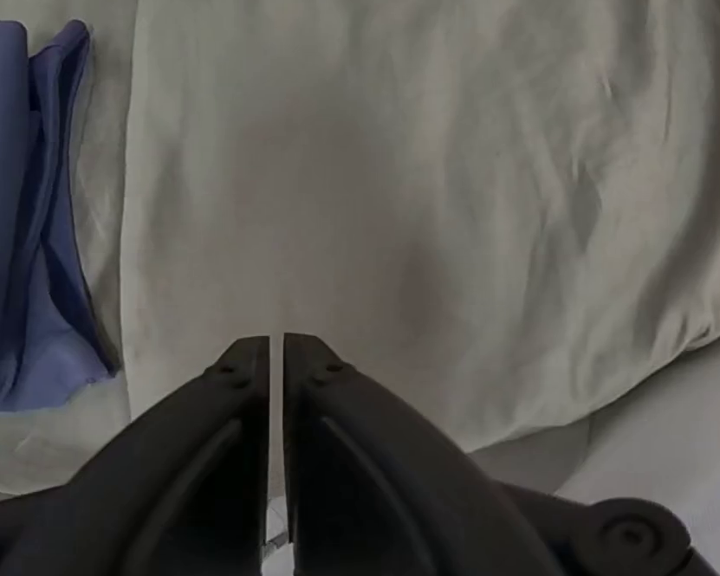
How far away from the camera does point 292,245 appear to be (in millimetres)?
159

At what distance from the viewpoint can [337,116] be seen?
15.4 cm

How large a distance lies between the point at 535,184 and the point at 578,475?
93 millimetres

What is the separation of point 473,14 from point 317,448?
134 mm

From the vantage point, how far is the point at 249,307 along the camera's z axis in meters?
0.16

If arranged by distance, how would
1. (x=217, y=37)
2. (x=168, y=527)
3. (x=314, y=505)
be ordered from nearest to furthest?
(x=168, y=527)
(x=314, y=505)
(x=217, y=37)

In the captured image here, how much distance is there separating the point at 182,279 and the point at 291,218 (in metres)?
0.05

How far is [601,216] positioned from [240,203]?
11.6cm

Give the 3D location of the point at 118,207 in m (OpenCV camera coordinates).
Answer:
(-0.098, -0.029, 0.182)

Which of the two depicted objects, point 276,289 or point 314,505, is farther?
point 276,289

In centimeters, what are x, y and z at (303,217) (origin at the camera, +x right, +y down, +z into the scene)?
(-1.8, -2.2, 15.8)

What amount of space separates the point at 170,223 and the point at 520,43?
13.8 cm

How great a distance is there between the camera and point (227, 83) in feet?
0.55

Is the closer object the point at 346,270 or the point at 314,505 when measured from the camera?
the point at 314,505

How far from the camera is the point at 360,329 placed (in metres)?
0.15

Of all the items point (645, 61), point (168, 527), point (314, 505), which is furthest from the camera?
point (645, 61)

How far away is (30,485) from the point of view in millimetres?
197

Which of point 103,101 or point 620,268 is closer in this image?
point 620,268

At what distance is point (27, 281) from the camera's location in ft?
0.61

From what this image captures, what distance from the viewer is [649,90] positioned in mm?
124

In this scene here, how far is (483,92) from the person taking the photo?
14.0 centimetres

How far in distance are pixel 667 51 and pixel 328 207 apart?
0.387ft

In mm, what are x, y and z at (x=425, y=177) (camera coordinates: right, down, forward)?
(20, -32, 146)
